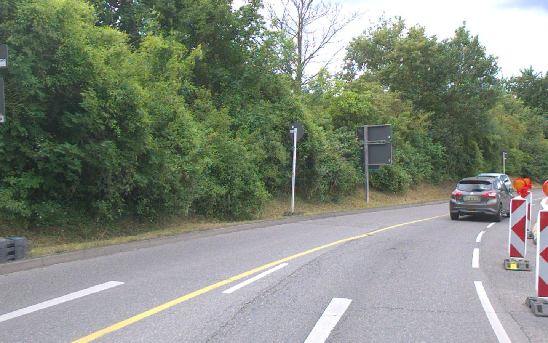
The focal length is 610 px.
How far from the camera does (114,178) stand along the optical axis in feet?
43.0

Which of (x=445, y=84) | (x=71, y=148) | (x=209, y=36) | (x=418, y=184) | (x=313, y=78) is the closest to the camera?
(x=71, y=148)

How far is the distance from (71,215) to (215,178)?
18.2ft

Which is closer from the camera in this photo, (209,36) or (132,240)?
(132,240)

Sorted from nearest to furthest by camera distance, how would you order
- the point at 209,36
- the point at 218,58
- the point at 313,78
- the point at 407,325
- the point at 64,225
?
the point at 407,325, the point at 64,225, the point at 209,36, the point at 218,58, the point at 313,78

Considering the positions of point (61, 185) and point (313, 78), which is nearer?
point (61, 185)

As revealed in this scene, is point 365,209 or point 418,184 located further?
point 418,184

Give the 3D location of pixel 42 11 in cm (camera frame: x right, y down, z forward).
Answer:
(-414, -272, 1124)

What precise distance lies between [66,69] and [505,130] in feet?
139

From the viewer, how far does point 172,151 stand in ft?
46.5

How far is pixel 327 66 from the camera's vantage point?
3580 cm

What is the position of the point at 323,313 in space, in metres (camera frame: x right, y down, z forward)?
(0.57, 1.54, 6.99)

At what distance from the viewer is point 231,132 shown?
19.4m

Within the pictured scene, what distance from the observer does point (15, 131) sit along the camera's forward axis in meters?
11.7

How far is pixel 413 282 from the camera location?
29.9ft

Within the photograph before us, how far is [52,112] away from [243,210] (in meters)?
7.55

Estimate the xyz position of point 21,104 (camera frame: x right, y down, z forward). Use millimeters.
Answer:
(-4681, -1193, 11685)

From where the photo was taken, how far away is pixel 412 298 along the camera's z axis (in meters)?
7.91

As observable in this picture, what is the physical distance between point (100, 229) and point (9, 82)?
3.84 m

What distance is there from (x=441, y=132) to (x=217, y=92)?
70.6 feet

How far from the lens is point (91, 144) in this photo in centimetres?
1315

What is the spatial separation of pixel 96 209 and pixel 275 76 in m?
9.97

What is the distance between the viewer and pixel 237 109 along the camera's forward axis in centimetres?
2124
